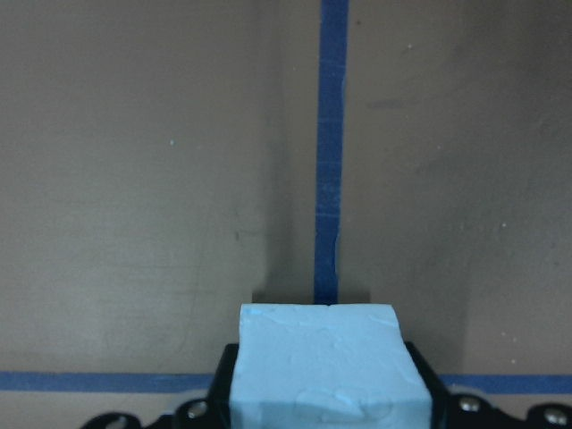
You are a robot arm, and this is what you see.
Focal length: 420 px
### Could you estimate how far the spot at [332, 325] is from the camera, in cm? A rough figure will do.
Around 15 cm.

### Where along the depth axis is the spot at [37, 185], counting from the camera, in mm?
Around 165 mm.

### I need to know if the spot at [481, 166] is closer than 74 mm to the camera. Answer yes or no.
No.

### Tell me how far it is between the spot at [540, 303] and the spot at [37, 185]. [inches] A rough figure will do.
Around 8 in.

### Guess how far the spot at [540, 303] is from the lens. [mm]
Around 176 mm.

